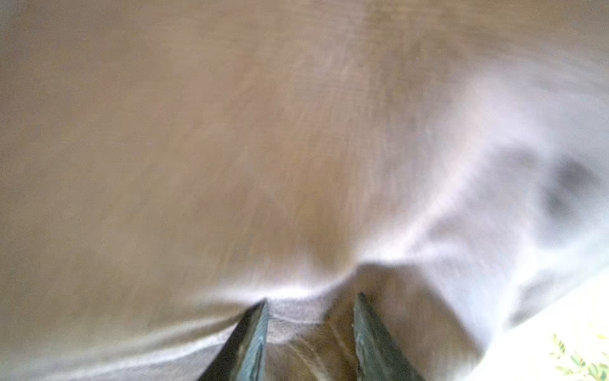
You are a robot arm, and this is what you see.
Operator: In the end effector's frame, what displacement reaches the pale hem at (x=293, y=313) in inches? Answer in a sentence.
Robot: Using the gripper's own axes, the move from the fingertips to the pale hem at (x=293, y=313) is 0.2 inches left, 0.1 inches down and 0.0 inches back.
